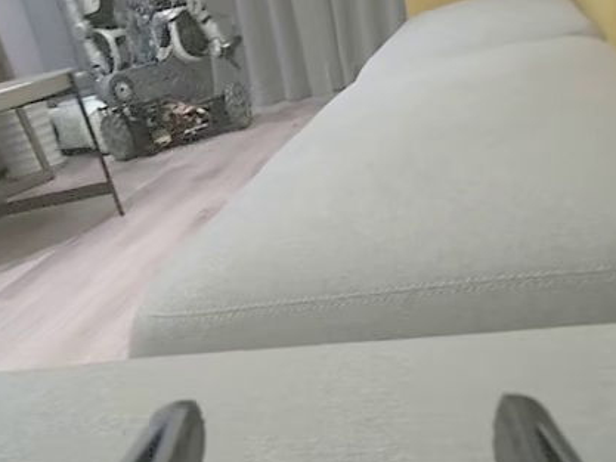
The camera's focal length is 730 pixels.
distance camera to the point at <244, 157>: 2904 millimeters.
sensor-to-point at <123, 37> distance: 3713 millimeters.
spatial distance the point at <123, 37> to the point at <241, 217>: 3153 millimeters.
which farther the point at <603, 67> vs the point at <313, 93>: The point at <313, 93>.
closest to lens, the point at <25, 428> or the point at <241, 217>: The point at <25, 428>.
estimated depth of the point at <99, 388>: 460 millimeters.
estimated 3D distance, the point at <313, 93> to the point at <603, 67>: 2817 millimeters.
